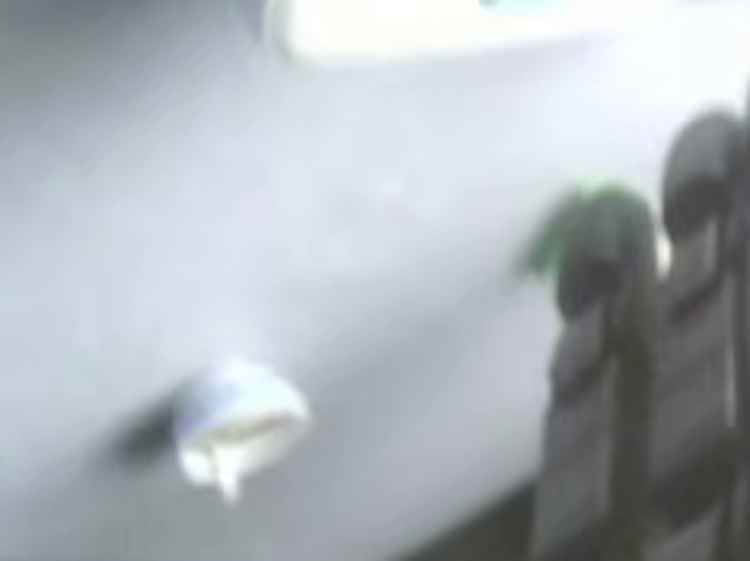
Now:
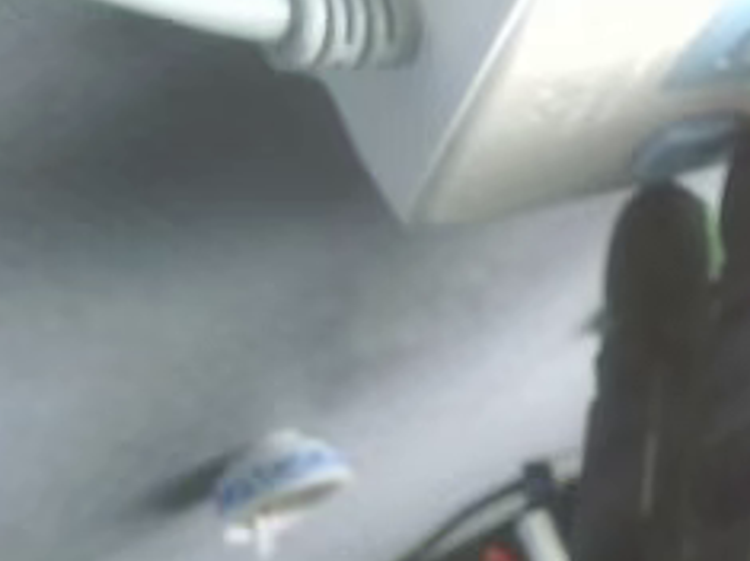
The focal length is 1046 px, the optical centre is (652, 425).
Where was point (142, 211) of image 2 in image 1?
[60, 80]
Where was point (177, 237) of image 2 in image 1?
[97, 114]
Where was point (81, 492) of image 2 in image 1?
[41, 417]
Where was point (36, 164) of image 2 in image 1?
out of view
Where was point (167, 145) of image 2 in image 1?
[75, 6]
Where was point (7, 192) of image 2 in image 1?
out of view
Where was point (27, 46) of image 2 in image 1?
out of view
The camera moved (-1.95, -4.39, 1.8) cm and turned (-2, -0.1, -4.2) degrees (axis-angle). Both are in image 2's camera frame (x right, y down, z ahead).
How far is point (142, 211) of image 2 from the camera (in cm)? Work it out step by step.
Match in image 1: (60, 80)
Lens distortion: small
With the camera's turn undone = (60, 80) rotated by (2, 0.1, 4.2) degrees = (83, -4)
Disparity in y = -4 - 211 = -215 px
Pixels from centre = -4 - 425 = -429 px
Depth = (focal length * move down - pixels from centre * move ahead) / disparity = (1046 * (-4.39) - (-429) * 1.8) / (-215) = (-4591.94 - (-772.2)) / (-215) = -3819.74 / (-215) = 17.8 cm
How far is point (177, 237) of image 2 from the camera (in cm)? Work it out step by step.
Match in image 1: (97, 114)
Lens distortion: small
With the camera's turn undone = (97, 114) rotated by (2, 0.1, 4.2) degrees = (119, 34)
Disparity in y = 34 - 237 = -203 px
Pixels from centre = 34 - 425 = -391 px
Depth = (focal length * move down - pixels from centre * move ahead) / disparity = (1046 * (-4.39) - (-391) * 1.8) / (-203) = (-4591.94 - (-703.8)) / (-203) = -3888.14 / (-203) = 19.2 cm
